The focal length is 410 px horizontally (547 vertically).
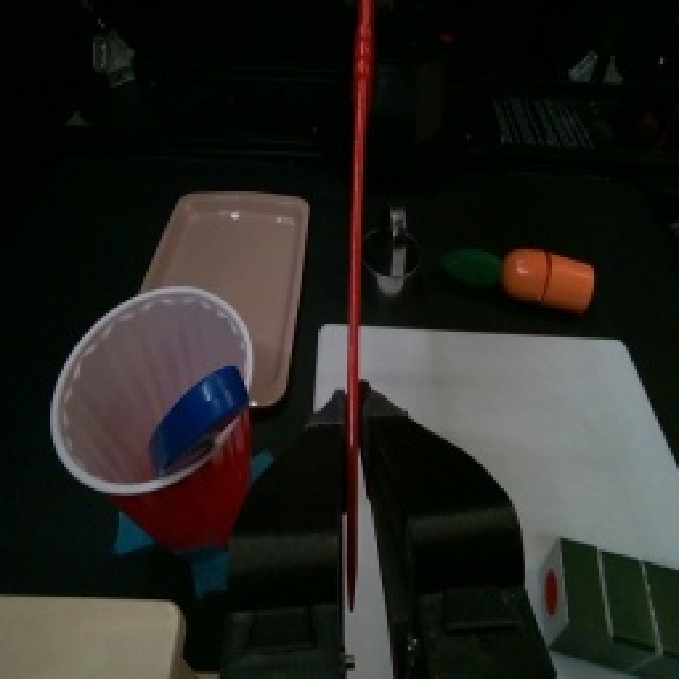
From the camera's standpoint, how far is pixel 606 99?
53.9cm

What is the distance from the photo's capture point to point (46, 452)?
0.277 metres

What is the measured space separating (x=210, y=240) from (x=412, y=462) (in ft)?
1.122

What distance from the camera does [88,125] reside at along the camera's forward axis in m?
0.499

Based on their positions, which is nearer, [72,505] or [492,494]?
[492,494]

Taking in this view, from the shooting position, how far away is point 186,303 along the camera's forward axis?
201 mm

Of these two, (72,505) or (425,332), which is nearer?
(72,505)

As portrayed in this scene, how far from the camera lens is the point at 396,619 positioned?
0.100m

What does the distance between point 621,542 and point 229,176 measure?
1.426 ft

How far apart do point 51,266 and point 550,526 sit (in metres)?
0.445

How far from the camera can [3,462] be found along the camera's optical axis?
10.73 inches

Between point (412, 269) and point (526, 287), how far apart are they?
0.094 m

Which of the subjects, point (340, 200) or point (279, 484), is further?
point (340, 200)

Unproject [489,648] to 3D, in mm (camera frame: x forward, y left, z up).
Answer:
(65, -24, -37)

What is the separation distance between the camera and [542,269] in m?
0.328

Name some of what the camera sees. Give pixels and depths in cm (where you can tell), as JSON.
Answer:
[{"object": "orange toy", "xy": [550, 279], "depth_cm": 32.7}, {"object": "pink tray", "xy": [229, 253], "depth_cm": 37.6}, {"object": "blue knife", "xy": [200, 423]}, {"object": "red cup", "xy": [165, 412]}]

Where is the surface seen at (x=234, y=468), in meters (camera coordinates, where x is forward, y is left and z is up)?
(0.182, 0.048, -0.043)

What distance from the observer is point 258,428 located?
0.932 ft
